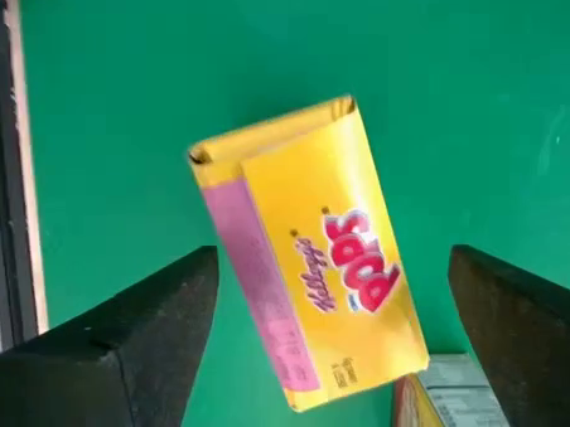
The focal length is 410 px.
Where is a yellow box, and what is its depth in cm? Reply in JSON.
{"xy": [286, 176], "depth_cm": 10.4}
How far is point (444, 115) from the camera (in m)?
0.218
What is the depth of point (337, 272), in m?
0.109
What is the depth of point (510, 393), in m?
0.083
